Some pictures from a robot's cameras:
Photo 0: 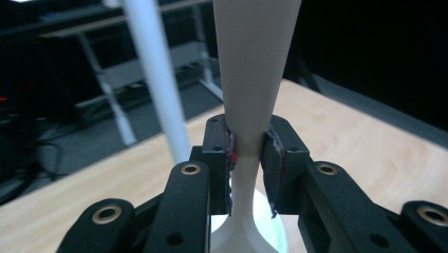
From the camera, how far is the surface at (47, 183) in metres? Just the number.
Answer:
1.271
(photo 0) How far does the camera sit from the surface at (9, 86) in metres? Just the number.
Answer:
1.506
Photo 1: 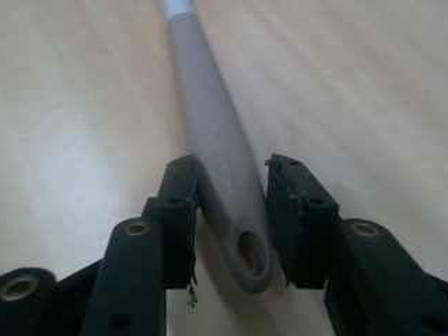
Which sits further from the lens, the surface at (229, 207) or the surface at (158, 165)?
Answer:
surface at (158, 165)
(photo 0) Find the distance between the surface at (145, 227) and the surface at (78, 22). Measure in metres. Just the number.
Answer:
1.017
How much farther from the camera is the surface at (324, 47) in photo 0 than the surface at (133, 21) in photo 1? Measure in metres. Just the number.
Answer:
1.294
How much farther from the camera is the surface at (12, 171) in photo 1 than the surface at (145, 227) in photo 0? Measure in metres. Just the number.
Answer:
0.056
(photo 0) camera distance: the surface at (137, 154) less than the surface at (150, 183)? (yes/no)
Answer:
No.
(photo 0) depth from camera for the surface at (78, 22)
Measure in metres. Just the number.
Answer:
0.840
